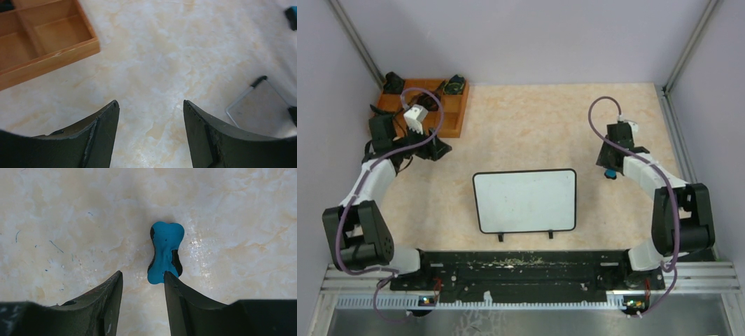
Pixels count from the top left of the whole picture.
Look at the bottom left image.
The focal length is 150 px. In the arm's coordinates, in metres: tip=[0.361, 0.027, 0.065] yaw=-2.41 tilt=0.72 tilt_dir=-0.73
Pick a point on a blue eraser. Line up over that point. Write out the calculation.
Blue eraser: pixel (165, 252)
Spot straight below the gripper: (148, 264)
Offset right in the picture ≈ 0.020 m
Offset up in the picture ≈ 0.017 m
Picture right, in the arm's axes = (cos(yaw), sin(yaw)) = (cos(-2.41), sin(-2.41)) = (-0.744, -0.668)
Picture up, in the arm's axes = (-sin(yaw), cos(yaw)) = (0.668, -0.744)
Move = offset right × picture right + offset up × picture up = 0.020 × (-0.744, -0.668) + 0.017 × (0.668, -0.744) = (-0.004, -0.026) m
New position = tip + move = (0.361, 0.027) + (-0.004, -0.026) = (0.357, 0.001) m
Distance to move = √((-0.004)² + (-0.026)²) = 0.026 m
Lined up before the move (within 0.02 m)? 0.026 ≥ 0.02, so no
